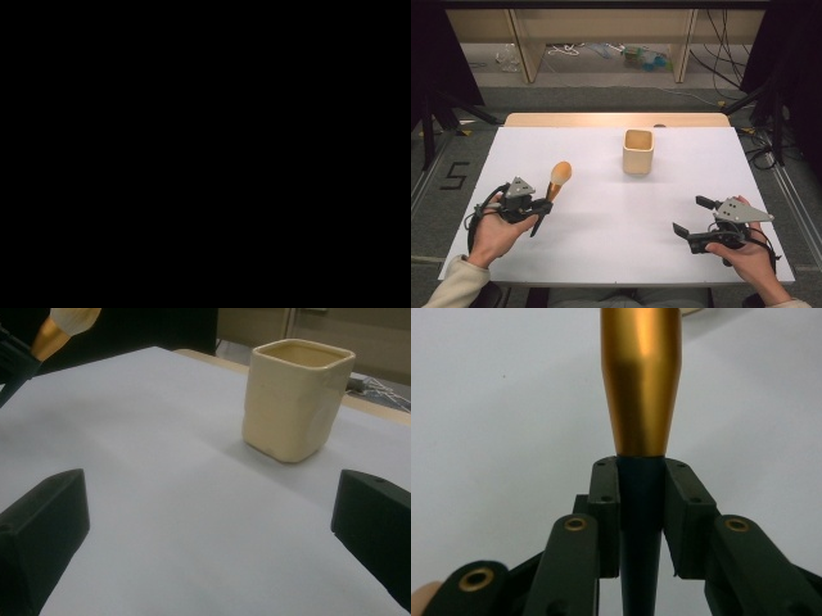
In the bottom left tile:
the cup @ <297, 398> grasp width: 95 mm
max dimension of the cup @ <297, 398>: 136 mm
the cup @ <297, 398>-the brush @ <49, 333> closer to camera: the cup
